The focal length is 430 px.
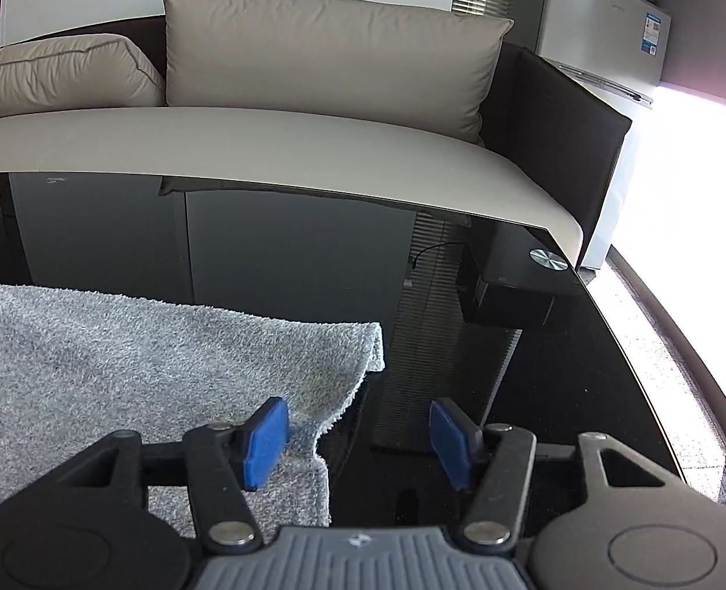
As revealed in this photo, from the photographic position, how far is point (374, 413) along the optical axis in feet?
0.662

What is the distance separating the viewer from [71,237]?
31.2 cm

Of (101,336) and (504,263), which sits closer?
(101,336)

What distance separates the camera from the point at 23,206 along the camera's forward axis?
1.187 ft

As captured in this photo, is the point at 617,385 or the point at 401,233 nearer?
the point at 617,385

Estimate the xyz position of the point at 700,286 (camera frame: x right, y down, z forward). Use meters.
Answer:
(0.963, -0.031, 0.960)

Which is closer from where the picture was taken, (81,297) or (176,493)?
(176,493)

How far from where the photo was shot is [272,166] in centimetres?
61.0

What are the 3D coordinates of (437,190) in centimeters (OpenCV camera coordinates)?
(10.8, -15.2, 61.2)

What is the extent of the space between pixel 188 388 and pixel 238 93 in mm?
1068

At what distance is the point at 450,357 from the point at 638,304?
4.511 ft

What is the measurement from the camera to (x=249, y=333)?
0.232 meters

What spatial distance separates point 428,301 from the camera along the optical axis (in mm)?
290

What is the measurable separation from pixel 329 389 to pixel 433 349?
0.073 metres

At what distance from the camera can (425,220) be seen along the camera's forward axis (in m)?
0.411

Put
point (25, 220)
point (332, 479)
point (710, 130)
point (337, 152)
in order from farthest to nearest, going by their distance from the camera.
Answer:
1. point (710, 130)
2. point (337, 152)
3. point (25, 220)
4. point (332, 479)

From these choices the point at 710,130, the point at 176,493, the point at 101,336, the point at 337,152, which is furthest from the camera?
the point at 710,130

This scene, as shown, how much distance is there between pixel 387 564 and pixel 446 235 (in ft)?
1.163

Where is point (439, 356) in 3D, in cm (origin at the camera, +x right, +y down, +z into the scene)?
(4.4, 3.5, 24.4)

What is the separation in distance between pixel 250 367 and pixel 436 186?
1.601 feet

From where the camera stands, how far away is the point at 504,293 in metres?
0.313

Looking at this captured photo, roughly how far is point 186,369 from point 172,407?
2.5 cm

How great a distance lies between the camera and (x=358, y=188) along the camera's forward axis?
0.572 m
